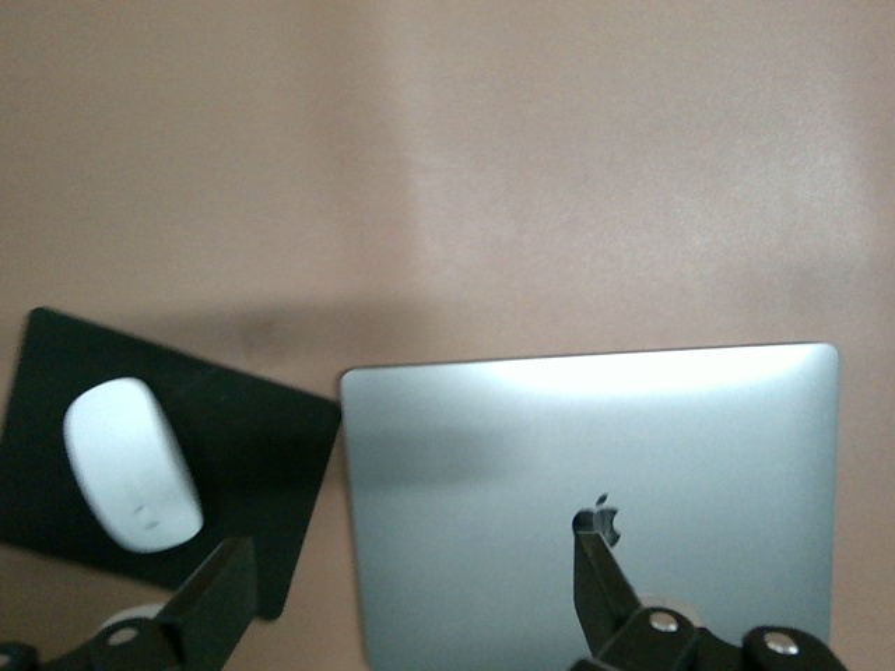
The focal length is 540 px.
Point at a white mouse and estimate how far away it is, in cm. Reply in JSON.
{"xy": [133, 464], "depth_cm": 32.6}
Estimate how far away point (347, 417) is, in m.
0.337
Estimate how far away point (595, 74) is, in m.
0.314
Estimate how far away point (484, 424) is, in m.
0.336
